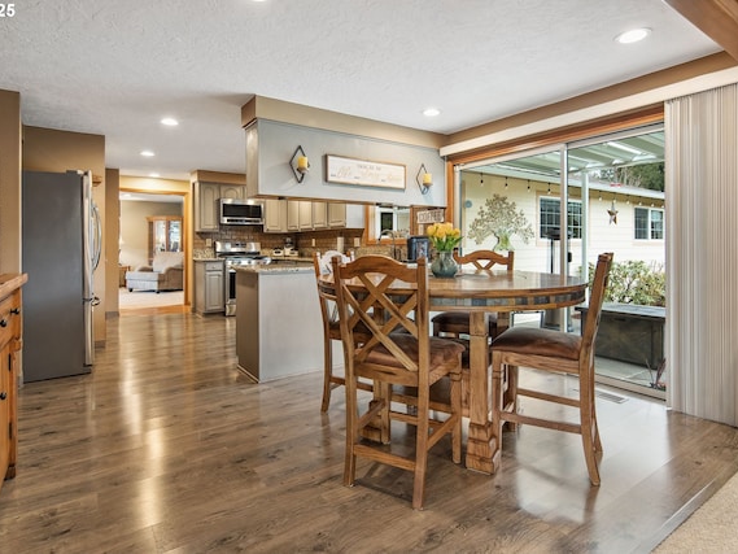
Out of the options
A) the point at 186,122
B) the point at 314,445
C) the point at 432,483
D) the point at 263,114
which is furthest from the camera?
the point at 186,122

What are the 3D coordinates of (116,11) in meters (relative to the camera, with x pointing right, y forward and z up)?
(-1.34, 2.37, 1.40)

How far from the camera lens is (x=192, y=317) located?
713cm

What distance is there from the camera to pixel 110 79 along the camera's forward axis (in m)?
3.34

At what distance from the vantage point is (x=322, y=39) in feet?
8.83

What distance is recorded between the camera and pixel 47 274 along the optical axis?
3.84m

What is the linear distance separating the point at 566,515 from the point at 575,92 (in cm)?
311

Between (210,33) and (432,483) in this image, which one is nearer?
(432,483)

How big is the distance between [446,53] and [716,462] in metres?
2.77

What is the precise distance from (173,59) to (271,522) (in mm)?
2826

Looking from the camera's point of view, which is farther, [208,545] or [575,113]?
[575,113]

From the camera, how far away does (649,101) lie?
3124mm

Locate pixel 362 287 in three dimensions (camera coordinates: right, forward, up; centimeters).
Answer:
(-3, 217, -5)

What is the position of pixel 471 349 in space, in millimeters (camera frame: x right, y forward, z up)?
(520, 2269, -368)

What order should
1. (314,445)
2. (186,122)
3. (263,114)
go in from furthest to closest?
(186,122)
(263,114)
(314,445)

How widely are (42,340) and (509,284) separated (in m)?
3.84

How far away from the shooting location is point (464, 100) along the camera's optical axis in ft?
12.4

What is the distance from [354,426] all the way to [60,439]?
71.3 inches

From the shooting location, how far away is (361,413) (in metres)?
2.96

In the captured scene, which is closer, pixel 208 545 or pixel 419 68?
pixel 208 545

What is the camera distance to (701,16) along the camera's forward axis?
6.36 ft

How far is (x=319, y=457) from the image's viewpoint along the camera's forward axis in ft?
7.71

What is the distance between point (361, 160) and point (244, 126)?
1110 millimetres
